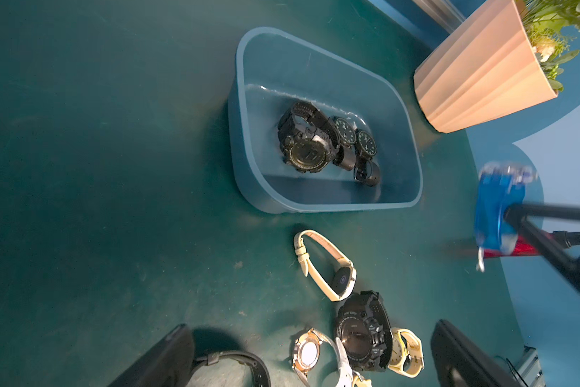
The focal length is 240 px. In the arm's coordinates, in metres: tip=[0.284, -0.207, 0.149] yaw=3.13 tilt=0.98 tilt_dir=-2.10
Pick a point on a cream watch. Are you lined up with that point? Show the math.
Cream watch: pixel (341, 286)
Going straight down, the gripper lands at: (215, 294)
Offset right in the picture ≈ 0.120 m
Offset up in the picture ≈ 0.002 m
Picture right, in the arm's axes = (cos(yaw), sin(yaw)) = (cos(3.13), sin(3.13)) = (-1.000, 0.012)
Picture up, in the arm's axes = (-sin(yaw), cos(yaw)) = (-0.012, -1.000)
Move = offset right · picture right + offset up · picture up = 0.120 · (-1.000, 0.012) + 0.002 · (-0.012, -1.000) = (-0.120, -0.001) m
New position = tip + move = (0.284, -0.207) + (-0.120, -0.001) = (0.164, -0.208) m
Length of the move = √((-0.120)² + (-0.001)²) = 0.120 m
Lined up (within 0.02 m)? 0.120 ≥ 0.02, so no
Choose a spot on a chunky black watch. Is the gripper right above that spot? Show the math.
Chunky black watch: pixel (362, 323)
Going straight down, the gripper lands at: (215, 294)
Offset right in the picture ≈ 0.131 m
Offset up in the picture ≈ -0.028 m
Picture right, in the arm's axes = (cos(yaw), sin(yaw)) = (cos(3.13), sin(3.13)) = (-1.000, 0.012)
Picture up, in the arm's axes = (-sin(yaw), cos(yaw)) = (-0.012, -1.000)
Move = offset right · picture right + offset up · picture up = 0.131 · (-1.000, 0.012) + (-0.028) · (-0.012, -1.000) = (-0.131, 0.030) m
New position = tip + move = (0.284, -0.207) + (-0.131, 0.030) = (0.153, -0.177) m
Length of the move = √((-0.131)² + 0.030²) = 0.134 m
Lined up (within 0.02 m)? 0.134 ≥ 0.02, so no
